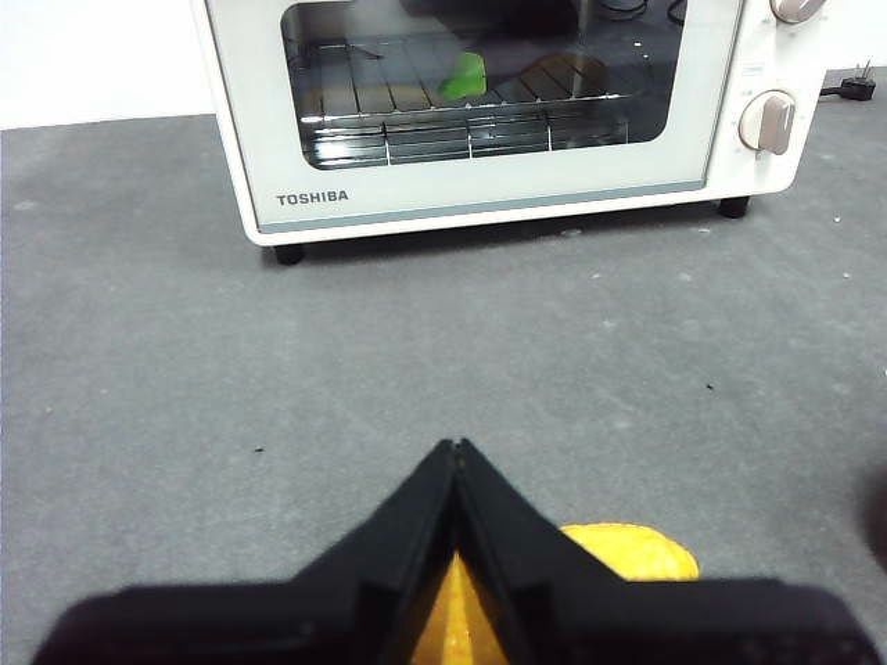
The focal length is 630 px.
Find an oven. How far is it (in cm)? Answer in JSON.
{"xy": [484, 194], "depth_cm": 40.0}
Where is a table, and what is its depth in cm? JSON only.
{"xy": [625, 348], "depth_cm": 34.3}
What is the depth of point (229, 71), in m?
0.328
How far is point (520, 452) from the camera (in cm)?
28.4
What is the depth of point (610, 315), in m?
0.369
